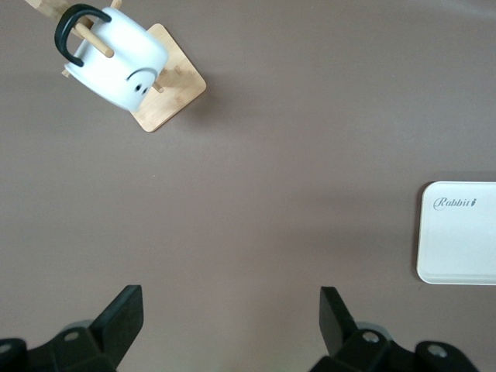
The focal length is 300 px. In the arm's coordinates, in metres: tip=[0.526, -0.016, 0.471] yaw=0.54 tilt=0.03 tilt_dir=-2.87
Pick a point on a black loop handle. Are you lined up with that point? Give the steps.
Black loop handle: at (70, 18)
Where the gripper would land: (253, 200)
Offset right in the image ≈ -0.178 m
Offset up in the image ≈ 0.229 m
Image right, in the arm's axes = (cos(yaw), sin(yaw)) = (cos(0.54), sin(0.54)) = (0.858, 0.514)
Image up, in the arm's axes = (-sin(yaw), cos(yaw)) = (-0.514, 0.858)
Move = offset right × image right + offset up × image up = -0.178 × (0.858, 0.514) + 0.229 × (-0.514, 0.858) = (-0.270, 0.105) m
Goal = tip + move = (0.526, -0.016) + (-0.270, 0.105) = (0.256, 0.089) m
Distance to move = √((-0.270)² + 0.105²) = 0.290 m
Lined up (within 0.02 m)? 0.290 ≥ 0.02, so no
